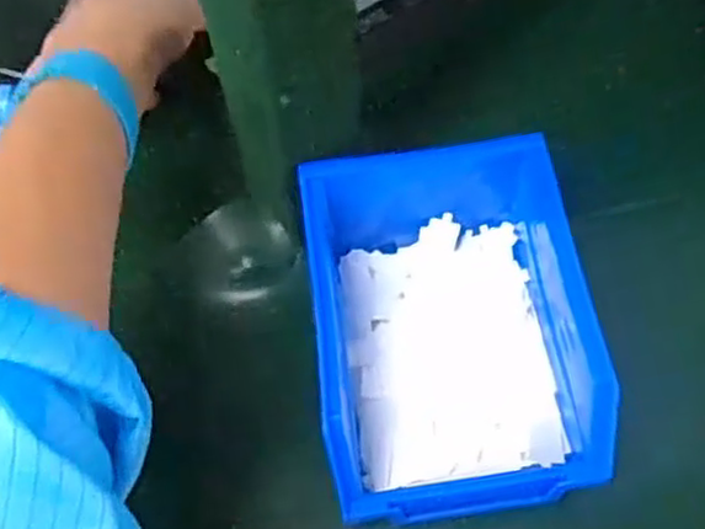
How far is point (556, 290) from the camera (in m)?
0.32
